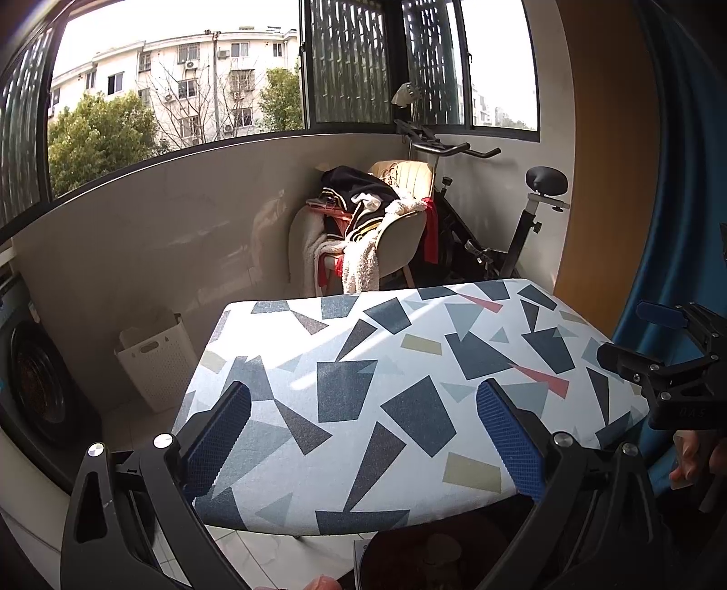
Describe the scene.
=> This is a bright room with windows that look out on trees and a pale apartment building. A board with a geometric-patterned cover stands in the middle, with robot grippers around it. Behind it are a chair piled with clothes and an exercise bike, and a front-loading washer is on the left.
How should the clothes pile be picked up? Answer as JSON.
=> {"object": "clothes pile", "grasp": "pinch one garment at a time from the top", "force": "gentle", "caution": "lift slowly so other garments don't get dragged off"}
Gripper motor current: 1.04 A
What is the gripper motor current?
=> The gripper motor current is 1.04 A.
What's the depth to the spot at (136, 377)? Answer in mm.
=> 833 millimetres
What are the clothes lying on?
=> The clothes are lying on a chair.
